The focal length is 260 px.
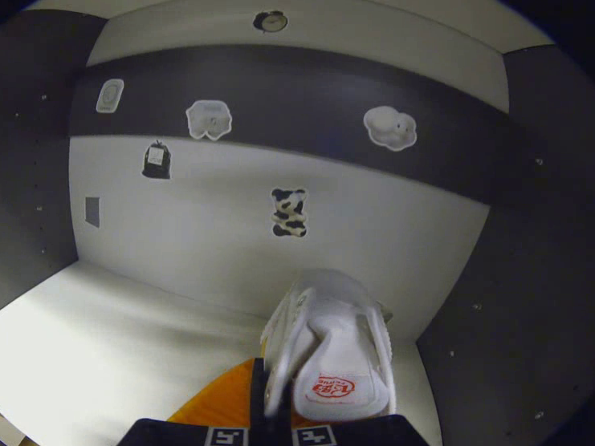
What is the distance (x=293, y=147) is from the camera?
0.205 meters

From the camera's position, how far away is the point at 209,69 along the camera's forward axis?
0.180m

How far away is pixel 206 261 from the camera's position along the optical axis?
9.74 inches

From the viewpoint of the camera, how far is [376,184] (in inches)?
8.27

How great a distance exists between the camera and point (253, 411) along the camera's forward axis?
7.1 cm

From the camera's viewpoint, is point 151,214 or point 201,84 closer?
point 201,84

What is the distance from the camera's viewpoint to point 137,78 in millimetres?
181

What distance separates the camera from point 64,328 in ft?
0.508

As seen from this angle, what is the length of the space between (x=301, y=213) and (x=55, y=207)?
0.308 metres

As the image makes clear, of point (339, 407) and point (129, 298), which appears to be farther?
point (129, 298)

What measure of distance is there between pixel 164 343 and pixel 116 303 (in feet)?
0.291

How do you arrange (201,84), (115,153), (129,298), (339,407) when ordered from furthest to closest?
(129,298) > (115,153) > (201,84) > (339,407)

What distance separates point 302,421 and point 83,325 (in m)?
0.248

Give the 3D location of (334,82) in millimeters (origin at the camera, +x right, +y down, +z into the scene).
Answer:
(35, -134, 182)

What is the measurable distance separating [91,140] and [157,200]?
0.126 meters

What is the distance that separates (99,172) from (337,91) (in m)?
0.263

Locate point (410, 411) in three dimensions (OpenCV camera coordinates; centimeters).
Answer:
(11.8, 19.7, 15.9)

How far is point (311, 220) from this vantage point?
0.739ft

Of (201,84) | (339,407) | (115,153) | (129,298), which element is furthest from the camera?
(129,298)

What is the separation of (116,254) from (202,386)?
0.209 metres

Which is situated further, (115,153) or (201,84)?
(115,153)

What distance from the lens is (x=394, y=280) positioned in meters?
0.240

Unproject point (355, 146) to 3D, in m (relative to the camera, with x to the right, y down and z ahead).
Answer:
(0.049, -0.073, 0.200)
